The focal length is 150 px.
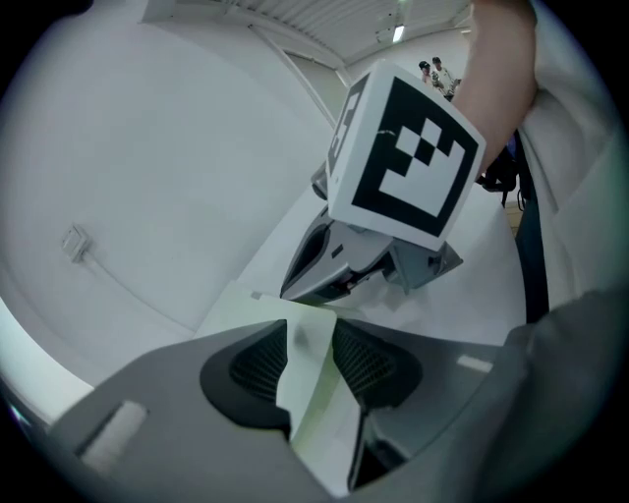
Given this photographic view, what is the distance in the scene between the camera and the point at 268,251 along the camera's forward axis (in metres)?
0.446

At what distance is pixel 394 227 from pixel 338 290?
7.6 cm

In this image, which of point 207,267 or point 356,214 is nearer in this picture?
point 356,214

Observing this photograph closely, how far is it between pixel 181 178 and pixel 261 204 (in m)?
0.339

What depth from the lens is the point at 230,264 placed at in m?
0.510

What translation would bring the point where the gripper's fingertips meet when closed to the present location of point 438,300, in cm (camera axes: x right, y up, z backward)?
(14.8, -1.2, -3.2)

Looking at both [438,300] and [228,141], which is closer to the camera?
[438,300]

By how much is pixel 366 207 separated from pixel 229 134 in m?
0.773

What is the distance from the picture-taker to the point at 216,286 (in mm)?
465

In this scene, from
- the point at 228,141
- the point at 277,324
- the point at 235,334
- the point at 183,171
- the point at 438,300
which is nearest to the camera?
the point at 235,334

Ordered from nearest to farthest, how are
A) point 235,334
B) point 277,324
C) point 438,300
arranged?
point 235,334 → point 277,324 → point 438,300

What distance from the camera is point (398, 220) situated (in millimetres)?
73

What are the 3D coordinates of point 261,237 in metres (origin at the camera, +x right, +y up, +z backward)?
(-0.213, 0.043, -0.617)

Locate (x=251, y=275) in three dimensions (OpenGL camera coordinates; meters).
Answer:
(-0.175, -0.083, -0.409)

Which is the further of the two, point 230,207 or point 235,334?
point 230,207

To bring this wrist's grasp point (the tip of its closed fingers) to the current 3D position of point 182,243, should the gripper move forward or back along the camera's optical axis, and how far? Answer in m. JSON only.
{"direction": "forward", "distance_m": 0.284}

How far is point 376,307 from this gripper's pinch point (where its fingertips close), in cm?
11.2

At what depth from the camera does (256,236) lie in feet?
1.957

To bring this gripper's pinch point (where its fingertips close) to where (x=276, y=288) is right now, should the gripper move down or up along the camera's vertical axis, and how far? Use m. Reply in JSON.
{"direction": "down", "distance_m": 0.036}

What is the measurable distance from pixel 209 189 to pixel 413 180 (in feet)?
2.021

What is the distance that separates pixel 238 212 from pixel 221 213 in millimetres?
68

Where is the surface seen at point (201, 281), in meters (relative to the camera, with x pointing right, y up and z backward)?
(-0.372, -0.117, -0.429)

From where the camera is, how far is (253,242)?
58.5 centimetres

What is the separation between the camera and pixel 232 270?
513mm

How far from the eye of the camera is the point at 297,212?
20.44 inches

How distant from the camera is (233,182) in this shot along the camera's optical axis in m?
0.536

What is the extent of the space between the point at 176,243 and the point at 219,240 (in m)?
0.150
